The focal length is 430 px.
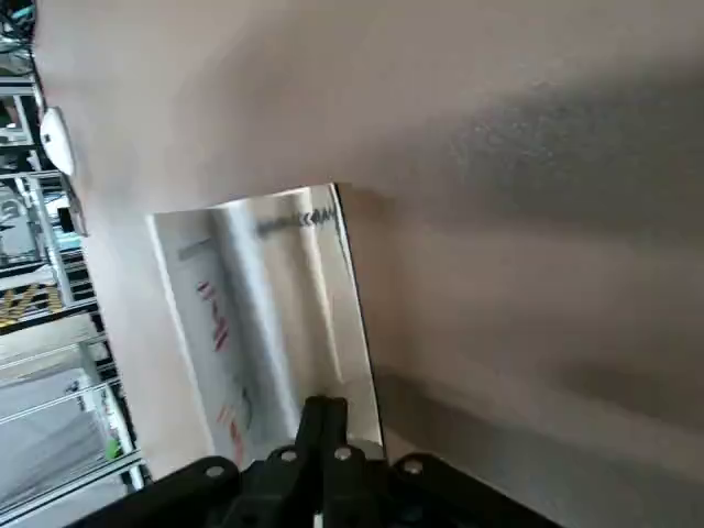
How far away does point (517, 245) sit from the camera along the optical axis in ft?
0.344

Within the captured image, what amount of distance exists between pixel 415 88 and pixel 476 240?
4.6cm

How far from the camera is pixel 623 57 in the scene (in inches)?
3.06

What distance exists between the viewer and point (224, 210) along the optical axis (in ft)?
0.601

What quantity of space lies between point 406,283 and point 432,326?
16 mm

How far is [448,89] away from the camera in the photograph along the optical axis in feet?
0.360

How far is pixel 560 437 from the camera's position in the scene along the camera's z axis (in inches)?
4.26

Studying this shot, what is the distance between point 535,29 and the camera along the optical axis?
0.292 feet

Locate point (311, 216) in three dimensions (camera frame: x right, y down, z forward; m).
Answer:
(-0.016, -0.019, 0.164)

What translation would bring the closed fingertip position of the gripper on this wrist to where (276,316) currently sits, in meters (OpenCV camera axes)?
(-0.024, -0.034, 0.023)

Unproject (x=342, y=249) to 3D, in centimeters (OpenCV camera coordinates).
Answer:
(-0.4, -0.6, 16.2)

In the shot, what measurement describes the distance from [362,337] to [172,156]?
0.228 meters

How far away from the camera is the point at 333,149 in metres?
0.154

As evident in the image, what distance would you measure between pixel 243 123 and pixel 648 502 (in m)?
0.204

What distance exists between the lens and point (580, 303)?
9.6 centimetres

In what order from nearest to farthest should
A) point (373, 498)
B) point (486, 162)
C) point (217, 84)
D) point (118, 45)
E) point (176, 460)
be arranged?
point (373, 498) < point (486, 162) < point (217, 84) < point (118, 45) < point (176, 460)

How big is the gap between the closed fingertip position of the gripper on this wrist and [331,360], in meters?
0.025

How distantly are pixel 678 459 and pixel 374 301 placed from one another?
9.6 centimetres

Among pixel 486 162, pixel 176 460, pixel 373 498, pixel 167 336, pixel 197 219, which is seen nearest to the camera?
pixel 373 498

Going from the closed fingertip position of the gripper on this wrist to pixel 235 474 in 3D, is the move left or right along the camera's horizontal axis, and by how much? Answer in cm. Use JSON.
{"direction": "left", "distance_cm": 2.1}

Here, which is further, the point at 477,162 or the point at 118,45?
the point at 118,45

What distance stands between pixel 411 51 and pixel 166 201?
296mm

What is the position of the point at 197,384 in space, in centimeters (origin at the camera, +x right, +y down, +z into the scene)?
(-6.7, 5.1, 18.3)

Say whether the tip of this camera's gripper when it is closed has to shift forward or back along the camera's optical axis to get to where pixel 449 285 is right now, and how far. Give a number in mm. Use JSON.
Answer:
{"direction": "back", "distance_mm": 30}

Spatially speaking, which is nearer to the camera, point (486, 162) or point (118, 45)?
point (486, 162)

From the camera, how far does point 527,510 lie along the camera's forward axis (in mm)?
86
